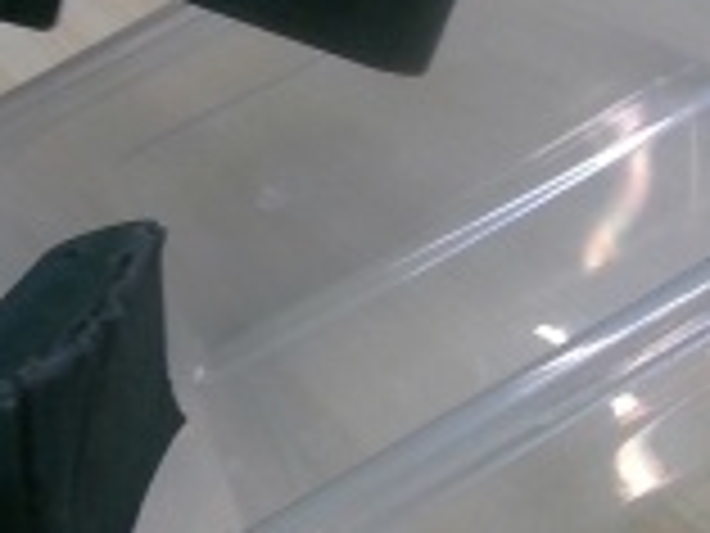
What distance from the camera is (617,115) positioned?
0.224 meters

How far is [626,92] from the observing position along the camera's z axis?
226 millimetres

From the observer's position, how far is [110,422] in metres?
0.078

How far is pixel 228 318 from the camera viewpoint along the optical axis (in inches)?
8.62

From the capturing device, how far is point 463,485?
93 millimetres

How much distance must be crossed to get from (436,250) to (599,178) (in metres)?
0.039

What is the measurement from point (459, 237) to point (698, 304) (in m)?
0.124

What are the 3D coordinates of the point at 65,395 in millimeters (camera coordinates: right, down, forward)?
(-20, 9, 69)

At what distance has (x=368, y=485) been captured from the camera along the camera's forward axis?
0.295 ft

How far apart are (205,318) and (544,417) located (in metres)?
0.135

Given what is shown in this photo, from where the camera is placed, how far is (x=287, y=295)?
22.0cm

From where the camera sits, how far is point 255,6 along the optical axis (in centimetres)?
14.7

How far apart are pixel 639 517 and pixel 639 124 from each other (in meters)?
0.097

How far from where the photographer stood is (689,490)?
0.523 ft

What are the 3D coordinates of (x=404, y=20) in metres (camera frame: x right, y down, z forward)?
(0.008, -0.038, 0.150)

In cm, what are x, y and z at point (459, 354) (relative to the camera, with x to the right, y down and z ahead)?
(2.1, 1.7, 19.8)
